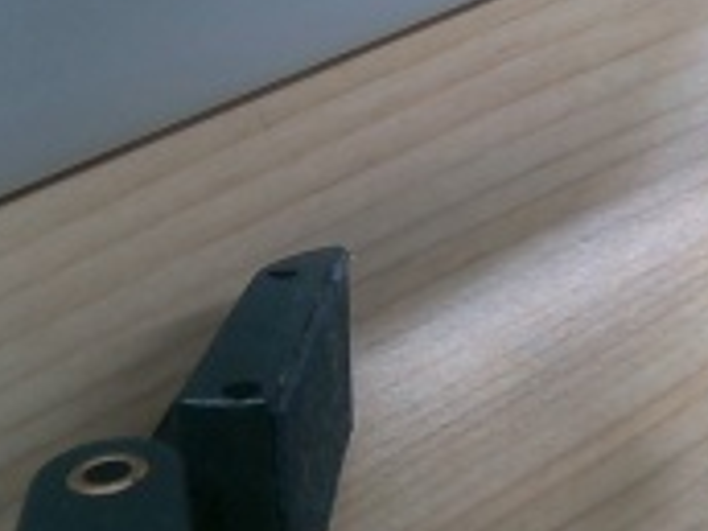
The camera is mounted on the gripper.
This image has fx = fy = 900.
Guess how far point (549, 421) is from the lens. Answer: Looks like 11.5cm.
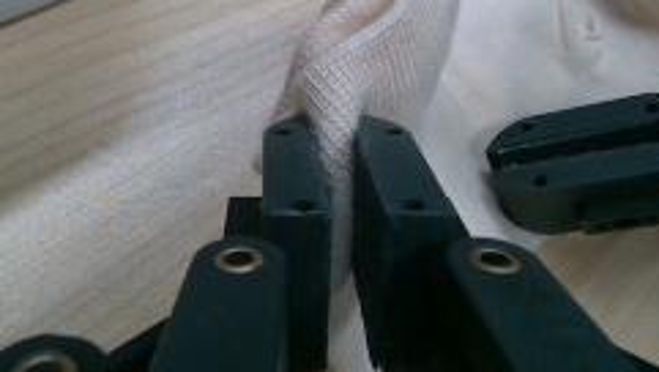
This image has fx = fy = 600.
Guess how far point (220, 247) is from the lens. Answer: Looks like 7.1cm.
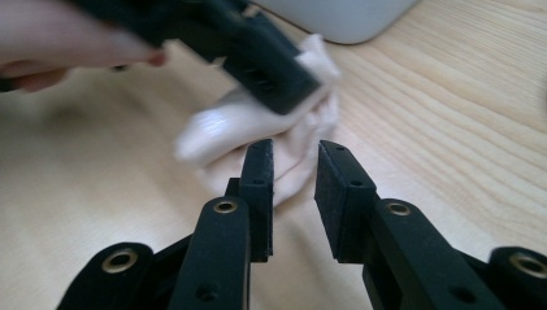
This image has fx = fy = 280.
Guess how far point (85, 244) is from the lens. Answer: Looks like 12.8cm.
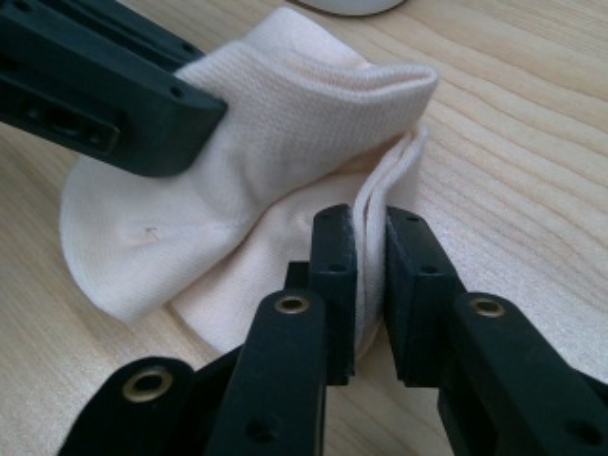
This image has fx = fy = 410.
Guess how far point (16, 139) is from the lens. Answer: Looks like 15.6cm.
